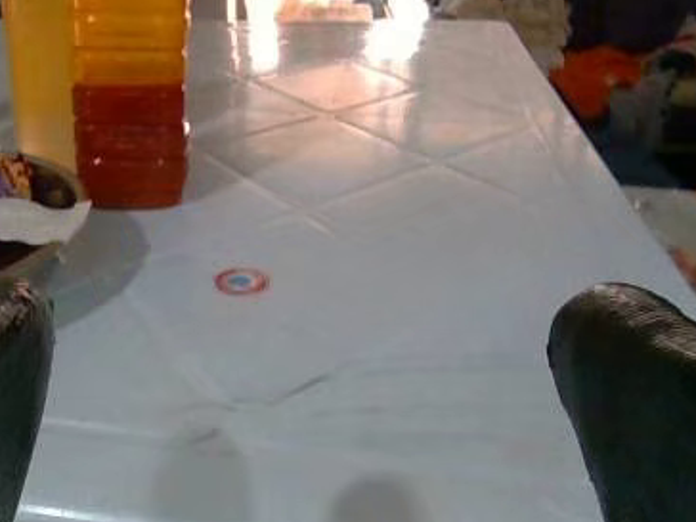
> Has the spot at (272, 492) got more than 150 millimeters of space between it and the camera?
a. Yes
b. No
a. Yes
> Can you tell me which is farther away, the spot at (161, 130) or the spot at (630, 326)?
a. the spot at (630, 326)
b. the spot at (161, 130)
b. the spot at (161, 130)
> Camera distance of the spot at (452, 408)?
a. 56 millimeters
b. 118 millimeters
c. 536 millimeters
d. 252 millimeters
d. 252 millimeters
